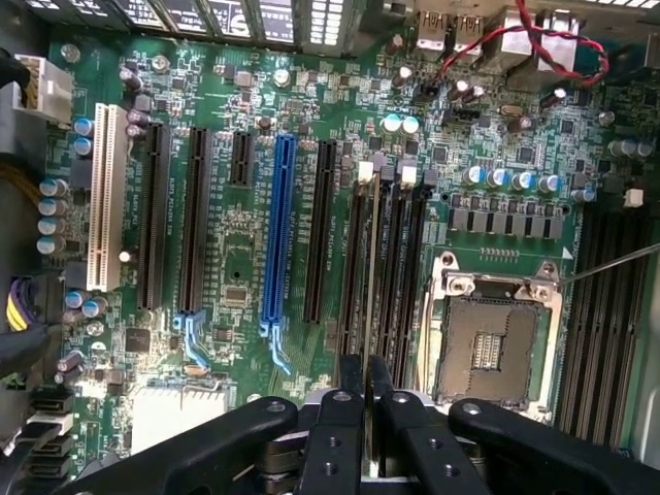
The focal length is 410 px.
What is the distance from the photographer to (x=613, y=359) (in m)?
0.222

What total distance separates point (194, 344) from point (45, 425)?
0.079 meters

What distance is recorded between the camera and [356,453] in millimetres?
82

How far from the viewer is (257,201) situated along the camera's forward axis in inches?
7.99

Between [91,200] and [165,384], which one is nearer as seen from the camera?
[91,200]

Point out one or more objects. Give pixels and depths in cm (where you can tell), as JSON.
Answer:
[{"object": "ram", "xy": [372, 267]}, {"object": "processor socket", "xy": [496, 331], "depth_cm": 21.6}]

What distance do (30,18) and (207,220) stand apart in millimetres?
119

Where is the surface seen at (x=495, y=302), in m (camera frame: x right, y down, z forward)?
(0.088, 0.027, 0.213)

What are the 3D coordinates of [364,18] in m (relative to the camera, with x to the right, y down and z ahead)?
(0.017, -0.110, 0.188)

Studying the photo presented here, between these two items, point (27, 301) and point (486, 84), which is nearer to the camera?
point (27, 301)

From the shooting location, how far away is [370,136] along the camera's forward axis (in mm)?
204

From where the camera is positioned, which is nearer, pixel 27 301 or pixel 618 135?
pixel 27 301

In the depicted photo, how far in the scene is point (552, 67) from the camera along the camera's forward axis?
0.178m

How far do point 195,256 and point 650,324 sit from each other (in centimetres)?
24.7

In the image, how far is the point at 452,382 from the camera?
217mm

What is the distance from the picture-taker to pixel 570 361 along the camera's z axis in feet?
0.714

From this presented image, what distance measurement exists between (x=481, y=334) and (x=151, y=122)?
196 millimetres

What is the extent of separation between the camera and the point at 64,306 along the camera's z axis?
19.8 cm
